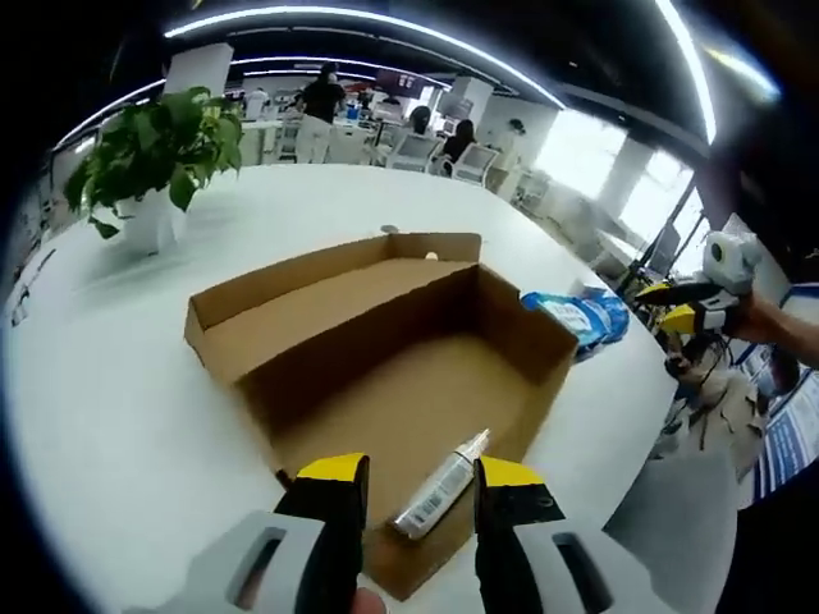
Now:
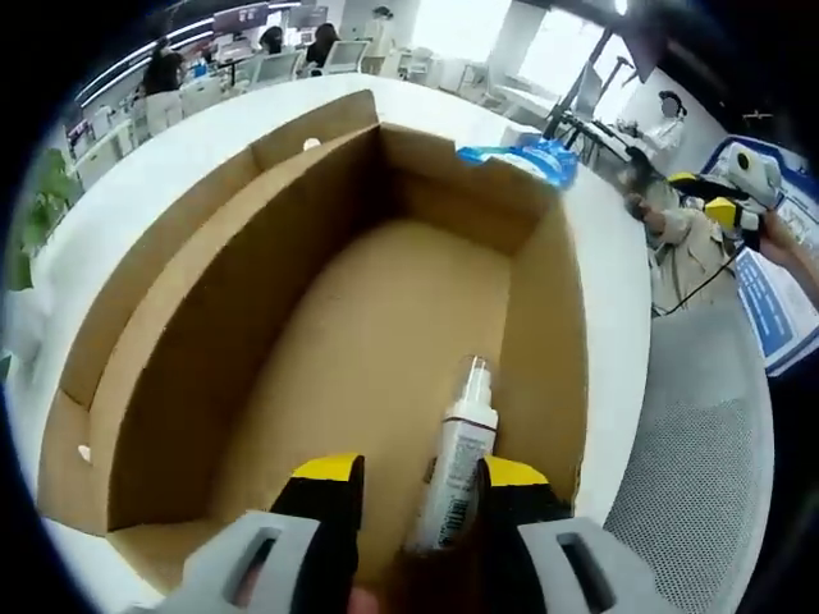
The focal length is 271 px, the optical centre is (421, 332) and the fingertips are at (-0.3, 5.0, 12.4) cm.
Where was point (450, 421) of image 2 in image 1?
[453, 453]
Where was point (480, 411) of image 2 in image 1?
[474, 455]
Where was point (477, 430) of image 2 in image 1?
[468, 464]
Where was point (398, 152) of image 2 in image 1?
[485, 285]
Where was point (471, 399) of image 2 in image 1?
[470, 447]
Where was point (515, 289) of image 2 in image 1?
[528, 404]
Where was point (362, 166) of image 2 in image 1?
[459, 287]
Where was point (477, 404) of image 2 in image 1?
[474, 451]
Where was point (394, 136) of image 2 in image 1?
[485, 274]
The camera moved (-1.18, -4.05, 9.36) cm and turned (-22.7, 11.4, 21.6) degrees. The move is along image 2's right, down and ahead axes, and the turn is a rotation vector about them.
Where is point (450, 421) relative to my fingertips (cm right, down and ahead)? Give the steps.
In image 1: (453, 453)
Lens distortion: too large to triangulate
Depth ≈ 13.5 cm
Right of the camera ≈ 1.5 cm
Down from the camera ≈ 4.7 cm
From the fingertips = (right, down, depth) - fingertips = (1.5, 4.7, 13.5) - (-0.3, 5.0, 12.4) = (1.8, -0.3, 1.1) cm
Between the fingers? maybe
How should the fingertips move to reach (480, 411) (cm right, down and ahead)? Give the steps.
In image 1: (474, 455)
Lens distortion: too large to triangulate
Depth ≈ 13.7 cm
Right of the camera ≈ 3.1 cm
Down from the camera ≈ 4.2 cm
From the fingertips = (right, down, depth) - fingertips = (3.1, 4.2, 13.7) - (-0.3, 5.0, 12.4) = (3.4, -0.8, 1.3) cm
Between the fingers? maybe
